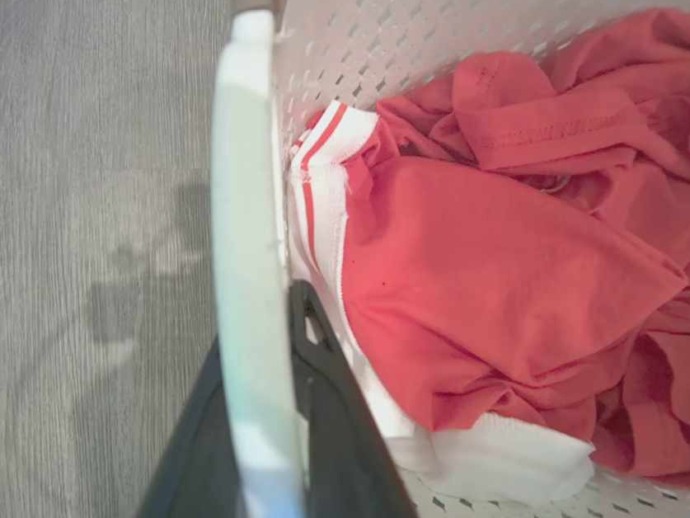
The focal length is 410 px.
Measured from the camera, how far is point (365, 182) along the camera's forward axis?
0.580ft

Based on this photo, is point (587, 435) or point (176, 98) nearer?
point (587, 435)

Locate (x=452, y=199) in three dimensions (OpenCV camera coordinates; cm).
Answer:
(4.4, -2.5, 17.5)

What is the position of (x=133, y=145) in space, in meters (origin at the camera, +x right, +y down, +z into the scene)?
(-0.169, -0.091, 0.301)

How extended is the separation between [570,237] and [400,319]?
0.077 m

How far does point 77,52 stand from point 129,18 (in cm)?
5.1

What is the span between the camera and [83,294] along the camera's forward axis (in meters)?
0.293

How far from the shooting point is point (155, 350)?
1.015 ft

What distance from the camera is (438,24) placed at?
15.8cm

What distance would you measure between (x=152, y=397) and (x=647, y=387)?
0.316 metres

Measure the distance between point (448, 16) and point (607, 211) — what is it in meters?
0.103

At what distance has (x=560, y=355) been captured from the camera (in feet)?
0.594

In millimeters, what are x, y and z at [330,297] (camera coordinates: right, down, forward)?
(-6, 15, 160)

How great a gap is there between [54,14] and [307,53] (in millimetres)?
299

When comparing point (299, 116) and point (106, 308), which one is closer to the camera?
point (299, 116)

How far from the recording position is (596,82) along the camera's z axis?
0.584 ft

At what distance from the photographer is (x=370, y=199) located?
176 millimetres

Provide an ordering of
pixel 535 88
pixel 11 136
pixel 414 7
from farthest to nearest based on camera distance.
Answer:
pixel 11 136
pixel 535 88
pixel 414 7

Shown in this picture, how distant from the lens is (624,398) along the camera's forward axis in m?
0.203

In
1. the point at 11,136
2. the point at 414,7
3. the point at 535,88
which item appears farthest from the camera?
the point at 11,136

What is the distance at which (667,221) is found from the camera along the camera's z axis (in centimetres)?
18.8

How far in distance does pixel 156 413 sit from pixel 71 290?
11.9 centimetres

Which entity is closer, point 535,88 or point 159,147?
point 535,88
